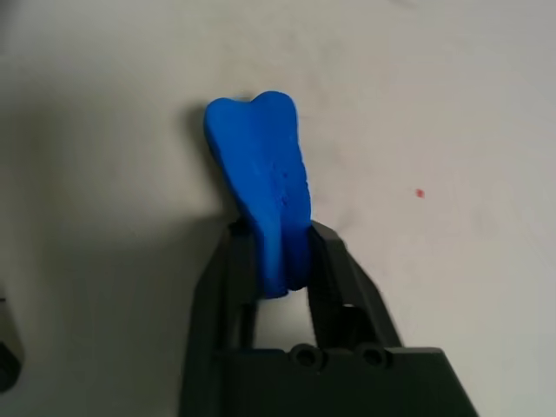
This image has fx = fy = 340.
The spot at (22, 280) has a depth from the camera of 13.4cm.
From the lens, the spot at (136, 280) is about 14.2cm away.
Of the two, the spot at (354, 194) and the small blue eraser at (260, 187), the farther is the spot at (354, 194).
